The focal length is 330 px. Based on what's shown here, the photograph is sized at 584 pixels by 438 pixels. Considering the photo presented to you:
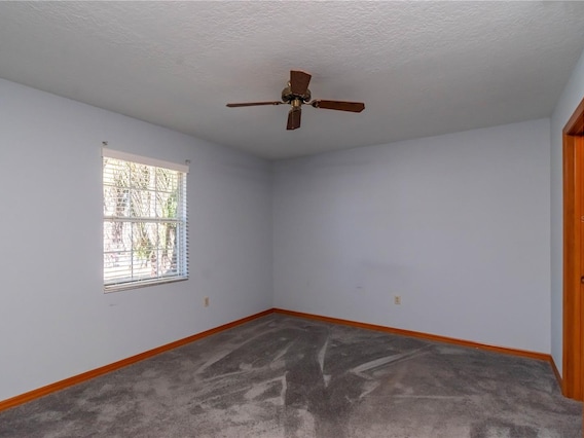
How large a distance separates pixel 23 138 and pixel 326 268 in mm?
3665

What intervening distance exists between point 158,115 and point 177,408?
2575mm

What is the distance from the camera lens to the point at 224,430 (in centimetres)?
216

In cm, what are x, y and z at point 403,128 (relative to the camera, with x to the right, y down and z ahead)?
(121, -99, 364)

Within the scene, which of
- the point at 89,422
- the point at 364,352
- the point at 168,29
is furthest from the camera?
the point at 364,352

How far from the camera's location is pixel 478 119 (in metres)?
3.40

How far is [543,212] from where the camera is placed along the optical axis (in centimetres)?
339

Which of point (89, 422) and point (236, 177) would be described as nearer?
point (89, 422)

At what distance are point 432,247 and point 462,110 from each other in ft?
5.29

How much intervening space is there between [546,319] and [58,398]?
4.44 m

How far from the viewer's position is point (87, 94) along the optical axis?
8.96 ft

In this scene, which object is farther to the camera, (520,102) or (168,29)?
(520,102)

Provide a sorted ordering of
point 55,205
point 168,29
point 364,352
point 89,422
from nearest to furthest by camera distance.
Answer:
point 168,29 < point 89,422 < point 55,205 < point 364,352

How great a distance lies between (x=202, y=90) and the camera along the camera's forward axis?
105 inches

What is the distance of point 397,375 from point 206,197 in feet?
9.36

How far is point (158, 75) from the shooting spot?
2401mm

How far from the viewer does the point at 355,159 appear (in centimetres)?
454

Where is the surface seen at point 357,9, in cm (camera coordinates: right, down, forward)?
(33, -106, 169)

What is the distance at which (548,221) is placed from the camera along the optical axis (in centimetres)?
336

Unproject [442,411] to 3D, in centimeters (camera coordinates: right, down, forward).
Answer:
(107, 137, 238)

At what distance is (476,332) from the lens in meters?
3.70

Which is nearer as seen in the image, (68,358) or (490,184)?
(68,358)

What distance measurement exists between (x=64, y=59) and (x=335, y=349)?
11.4 ft
